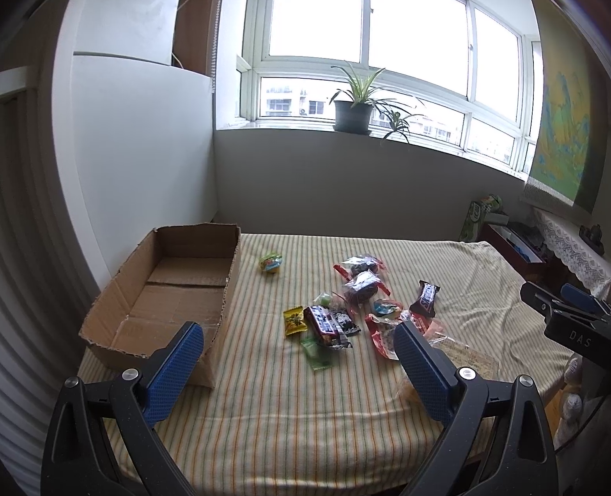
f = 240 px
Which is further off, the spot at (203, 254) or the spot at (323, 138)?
the spot at (323, 138)
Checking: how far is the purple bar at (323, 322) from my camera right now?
approximately 27.9 cm
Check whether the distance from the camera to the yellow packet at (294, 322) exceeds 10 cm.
yep
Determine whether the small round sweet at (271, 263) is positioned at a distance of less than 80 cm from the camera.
yep
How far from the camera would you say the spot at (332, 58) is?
approximately 117.7 cm
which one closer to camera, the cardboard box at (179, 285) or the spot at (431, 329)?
the spot at (431, 329)
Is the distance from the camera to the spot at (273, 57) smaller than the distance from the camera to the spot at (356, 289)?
nope
